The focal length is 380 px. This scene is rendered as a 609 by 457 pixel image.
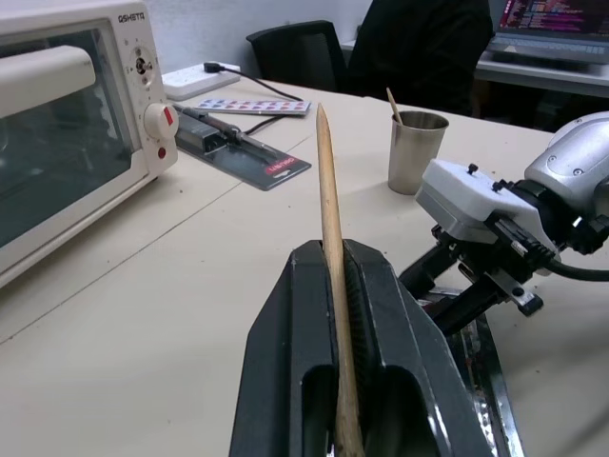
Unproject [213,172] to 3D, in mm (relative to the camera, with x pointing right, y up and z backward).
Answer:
(-116, 74, -486)

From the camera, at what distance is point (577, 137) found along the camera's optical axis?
9.42 inches

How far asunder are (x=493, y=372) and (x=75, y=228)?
353mm

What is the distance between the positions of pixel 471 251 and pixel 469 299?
34 mm

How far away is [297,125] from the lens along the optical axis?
638 millimetres

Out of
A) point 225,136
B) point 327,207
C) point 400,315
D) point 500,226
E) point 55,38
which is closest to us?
point 400,315

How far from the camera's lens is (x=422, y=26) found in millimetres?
895

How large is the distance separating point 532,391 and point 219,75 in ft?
2.542

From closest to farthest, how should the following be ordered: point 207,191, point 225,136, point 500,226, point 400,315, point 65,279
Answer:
point 400,315, point 500,226, point 65,279, point 207,191, point 225,136

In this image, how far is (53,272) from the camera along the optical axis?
1.069 feet

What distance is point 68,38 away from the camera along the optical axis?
0.881 ft

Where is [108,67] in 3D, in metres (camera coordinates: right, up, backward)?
(-0.166, 0.139, -0.315)

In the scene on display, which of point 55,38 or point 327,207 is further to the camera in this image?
point 55,38

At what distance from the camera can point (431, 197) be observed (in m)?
0.222

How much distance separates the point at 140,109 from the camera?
371 millimetres

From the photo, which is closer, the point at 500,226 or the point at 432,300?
the point at 500,226

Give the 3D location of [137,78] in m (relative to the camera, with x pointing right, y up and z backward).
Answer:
(-0.156, 0.143, -0.351)

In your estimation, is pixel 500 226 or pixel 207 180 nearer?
pixel 500 226

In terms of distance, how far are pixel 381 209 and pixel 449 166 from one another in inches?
7.73

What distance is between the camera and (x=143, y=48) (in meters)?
0.340

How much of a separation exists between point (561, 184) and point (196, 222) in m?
0.320

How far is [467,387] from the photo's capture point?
23.6 centimetres

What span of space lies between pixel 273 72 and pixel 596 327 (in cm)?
84.0
